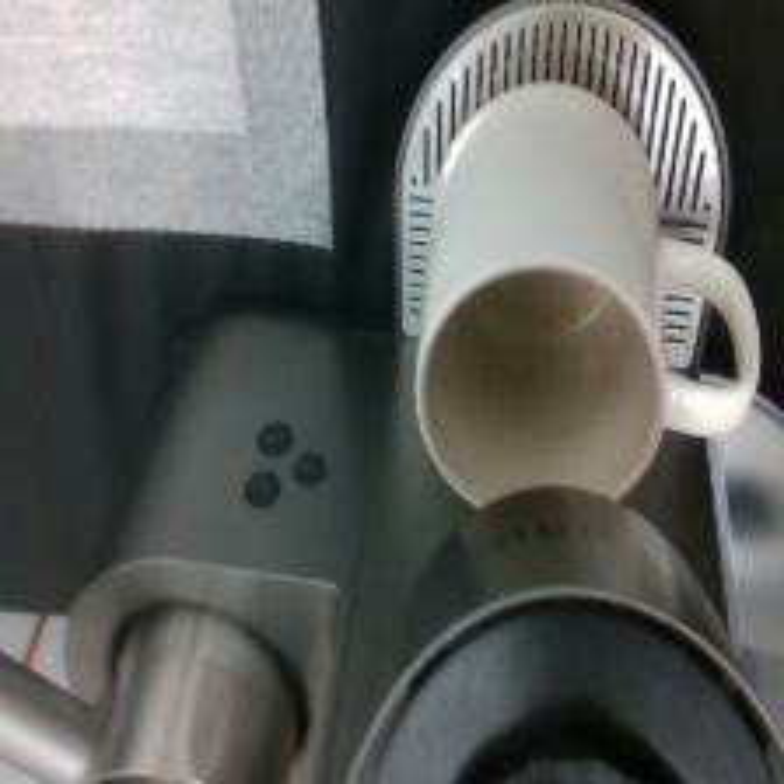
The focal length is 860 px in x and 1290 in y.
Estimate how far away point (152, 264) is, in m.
0.473
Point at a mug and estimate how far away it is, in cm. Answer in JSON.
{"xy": [540, 362], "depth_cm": 40.4}
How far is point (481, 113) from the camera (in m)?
0.366
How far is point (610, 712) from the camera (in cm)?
19.1
